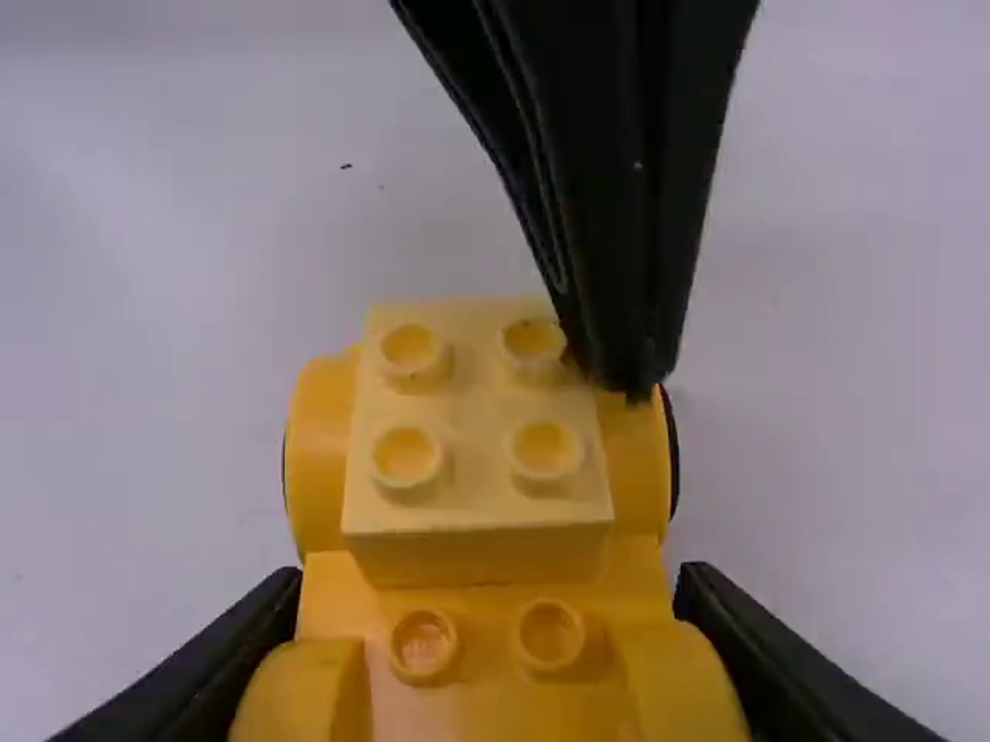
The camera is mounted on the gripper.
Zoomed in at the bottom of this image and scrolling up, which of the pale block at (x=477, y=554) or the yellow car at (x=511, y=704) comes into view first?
The yellow car
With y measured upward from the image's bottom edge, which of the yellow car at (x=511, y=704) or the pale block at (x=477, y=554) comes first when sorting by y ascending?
The yellow car
